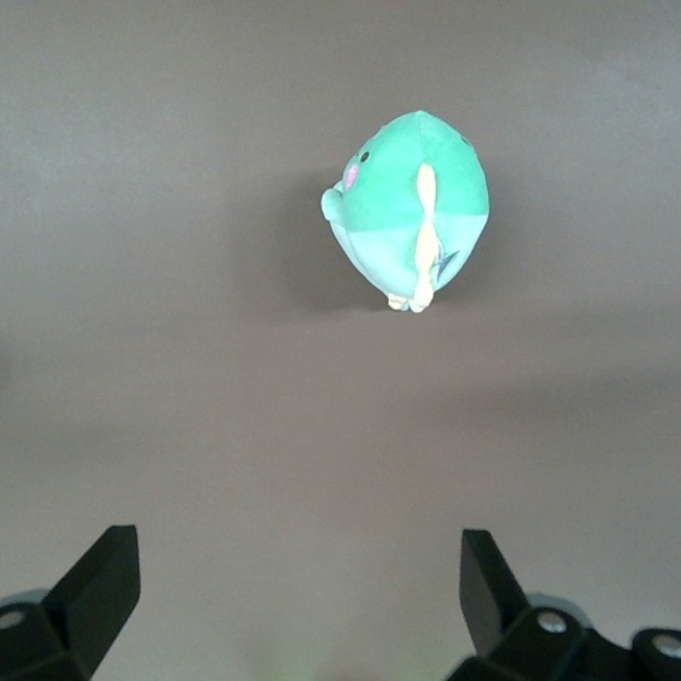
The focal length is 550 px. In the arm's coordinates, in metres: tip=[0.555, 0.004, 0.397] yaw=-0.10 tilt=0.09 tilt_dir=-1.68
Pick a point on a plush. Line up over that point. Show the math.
Plush: pixel (405, 212)
Where the gripper would land: (326, 321)
Offset right in the picture ≈ 0.055 m
Offset up in the picture ≈ 0.101 m
Picture right, in the arm's axes = (cos(yaw), sin(yaw)) = (cos(-0.10), sin(-0.10)) = (0.995, -0.100)
Picture up, in the arm's axes = (-sin(yaw), cos(yaw)) = (0.100, 0.995)
Move = offset right × picture right + offset up × picture up = 0.055 × (0.995, -0.100) + 0.101 × (0.100, 0.995) = (0.065, 0.095) m
Goal = tip + move = (0.555, 0.004) + (0.065, 0.095) = (0.620, 0.099) m
Distance to move = √(0.065² + 0.095²) = 0.115 m
Lined up already (within 0.02 m)? 0.115 ≥ 0.02, so no
